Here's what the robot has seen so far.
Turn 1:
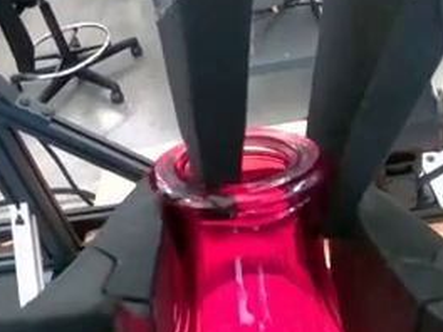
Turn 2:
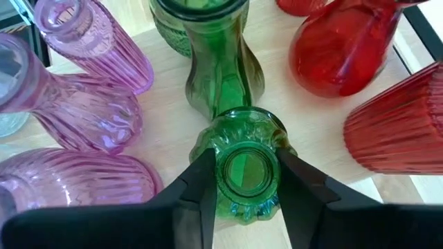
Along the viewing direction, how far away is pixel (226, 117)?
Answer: Depth: 0.108 metres.
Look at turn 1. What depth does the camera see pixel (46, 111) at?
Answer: It's 0.478 metres away.
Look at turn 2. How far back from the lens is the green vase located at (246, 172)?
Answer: It's about 0.094 metres away.
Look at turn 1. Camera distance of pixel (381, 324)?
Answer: I'd say 0.072 metres.
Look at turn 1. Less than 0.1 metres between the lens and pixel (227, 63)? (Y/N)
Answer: Y
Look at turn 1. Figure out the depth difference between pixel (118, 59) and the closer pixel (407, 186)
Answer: Pixel (118, 59) is 2.042 metres farther back.
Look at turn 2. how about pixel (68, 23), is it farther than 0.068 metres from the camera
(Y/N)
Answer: Y
